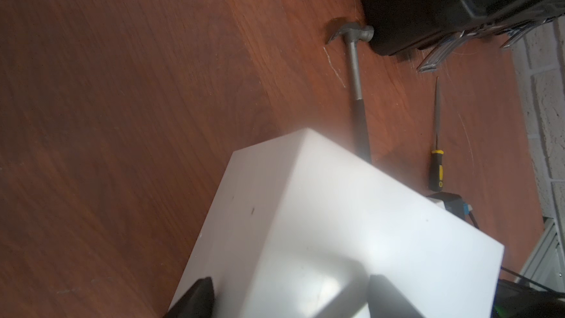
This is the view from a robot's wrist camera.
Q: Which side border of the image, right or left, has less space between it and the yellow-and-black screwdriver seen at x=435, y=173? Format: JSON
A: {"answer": "right"}
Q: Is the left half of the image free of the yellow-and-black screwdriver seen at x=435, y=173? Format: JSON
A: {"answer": "yes"}
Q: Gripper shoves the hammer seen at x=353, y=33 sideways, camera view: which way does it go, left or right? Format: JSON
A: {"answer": "right"}
